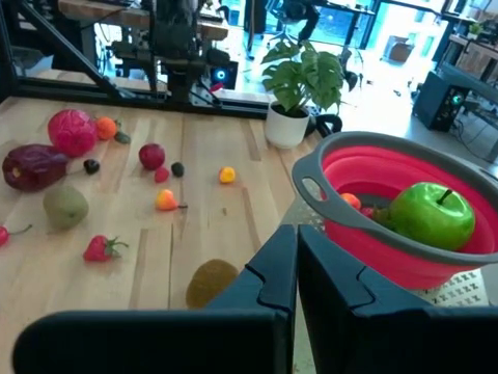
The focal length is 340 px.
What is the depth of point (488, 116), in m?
3.314
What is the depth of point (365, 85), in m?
4.225
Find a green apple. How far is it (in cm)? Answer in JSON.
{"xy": [431, 212], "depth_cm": 29.6}
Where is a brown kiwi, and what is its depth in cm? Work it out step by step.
Location: (216, 273)
Edge pixels: (187, 303), (227, 263)
Size in the image = sqrt((227 - 187)**2 + (303 - 263)**2) = 57 px
Actual size ~ 6.4 cm
Distance from the camera = focal length * actual size / size in the image = 340 * 6.4 / 57 = 38.2 cm
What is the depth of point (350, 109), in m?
3.476
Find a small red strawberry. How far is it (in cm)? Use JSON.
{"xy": [101, 250], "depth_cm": 42.5}
